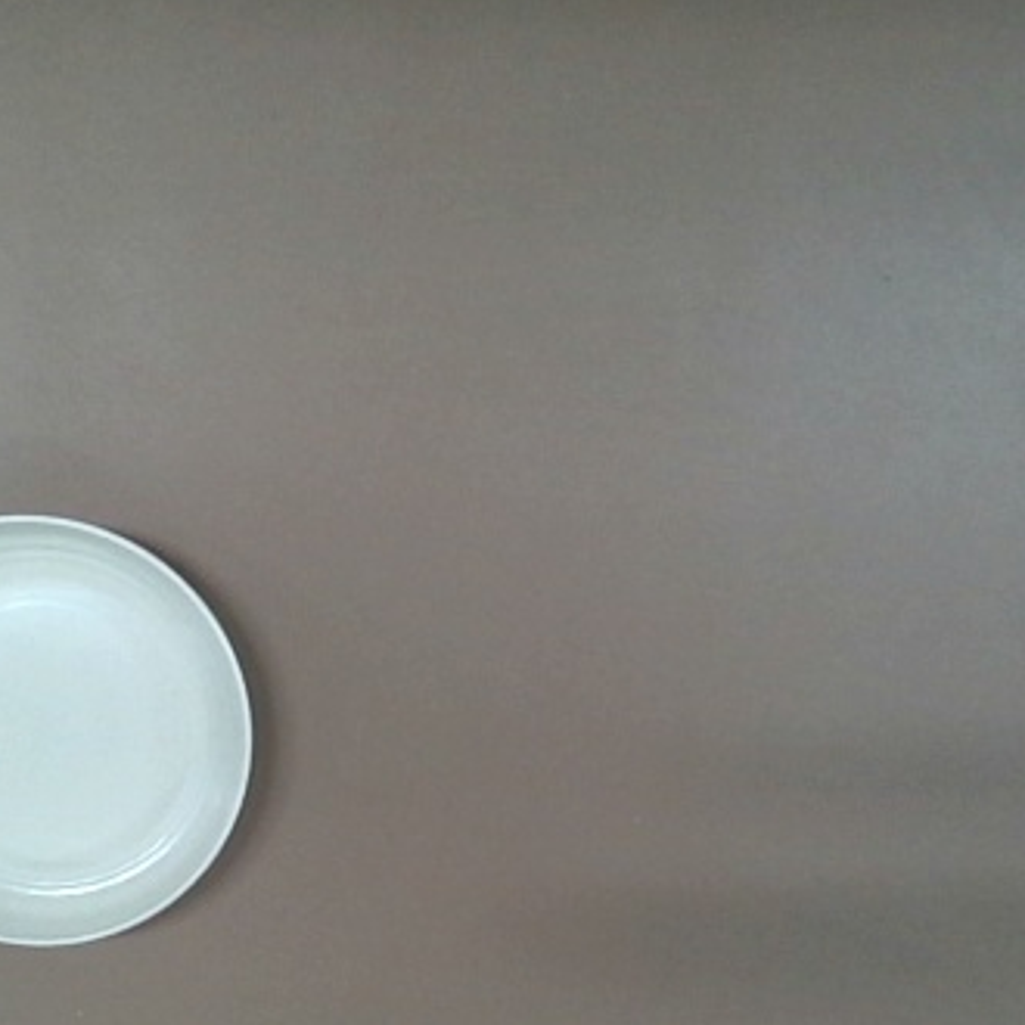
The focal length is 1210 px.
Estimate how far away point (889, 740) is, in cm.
55.7
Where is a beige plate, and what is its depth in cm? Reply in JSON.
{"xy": [29, 734], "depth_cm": 56.4}
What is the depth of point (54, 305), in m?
0.53
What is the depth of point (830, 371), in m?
0.53
